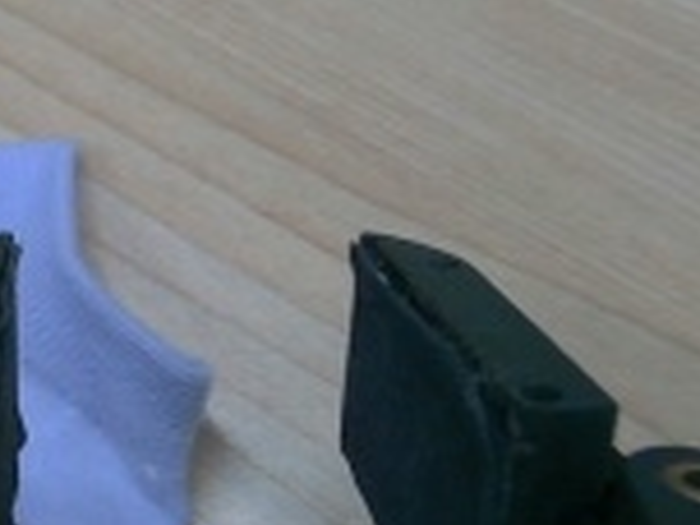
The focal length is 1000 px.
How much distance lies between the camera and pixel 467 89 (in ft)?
0.570

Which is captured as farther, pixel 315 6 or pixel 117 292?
pixel 315 6

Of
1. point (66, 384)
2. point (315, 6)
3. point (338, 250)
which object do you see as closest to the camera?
point (66, 384)

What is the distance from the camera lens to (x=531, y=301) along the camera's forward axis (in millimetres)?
154

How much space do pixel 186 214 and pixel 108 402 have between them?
0.037 meters

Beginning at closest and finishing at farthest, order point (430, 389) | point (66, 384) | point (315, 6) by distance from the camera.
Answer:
point (430, 389) < point (66, 384) < point (315, 6)

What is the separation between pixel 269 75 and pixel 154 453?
7.2 cm

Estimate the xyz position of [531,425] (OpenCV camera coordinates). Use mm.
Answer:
(12, 11, 74)

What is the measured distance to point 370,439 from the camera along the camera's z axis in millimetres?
97

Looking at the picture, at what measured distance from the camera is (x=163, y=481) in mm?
133

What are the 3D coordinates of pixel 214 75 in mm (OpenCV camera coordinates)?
(-24, -33, 174)

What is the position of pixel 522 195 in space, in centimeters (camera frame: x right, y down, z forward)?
(2.5, -1.0, 16.3)

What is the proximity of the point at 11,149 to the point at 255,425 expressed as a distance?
6.2 centimetres

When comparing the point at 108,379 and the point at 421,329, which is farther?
the point at 108,379

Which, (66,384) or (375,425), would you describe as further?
(66,384)

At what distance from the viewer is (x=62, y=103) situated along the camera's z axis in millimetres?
170

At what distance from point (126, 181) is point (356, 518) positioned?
0.065 m

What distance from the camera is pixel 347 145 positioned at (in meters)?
0.167

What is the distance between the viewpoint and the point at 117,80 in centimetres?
17.3

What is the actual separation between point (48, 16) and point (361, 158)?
0.066 m

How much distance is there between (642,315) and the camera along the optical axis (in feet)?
0.503

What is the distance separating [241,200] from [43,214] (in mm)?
32

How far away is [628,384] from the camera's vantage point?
148 mm
